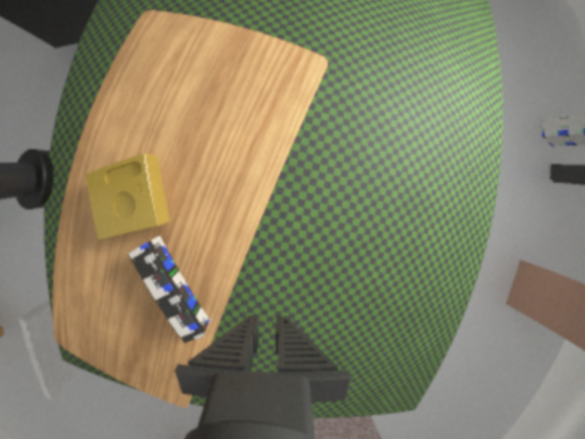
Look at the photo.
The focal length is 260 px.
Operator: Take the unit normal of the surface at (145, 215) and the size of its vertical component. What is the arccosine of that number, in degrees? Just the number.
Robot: 0
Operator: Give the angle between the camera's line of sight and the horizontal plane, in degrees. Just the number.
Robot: 80
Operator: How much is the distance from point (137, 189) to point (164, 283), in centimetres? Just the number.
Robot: 10
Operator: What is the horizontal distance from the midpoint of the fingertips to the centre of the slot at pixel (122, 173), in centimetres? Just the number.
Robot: 19
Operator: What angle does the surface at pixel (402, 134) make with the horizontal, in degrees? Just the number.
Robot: 0
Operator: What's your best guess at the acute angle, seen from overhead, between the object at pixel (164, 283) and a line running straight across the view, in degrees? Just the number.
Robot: 65
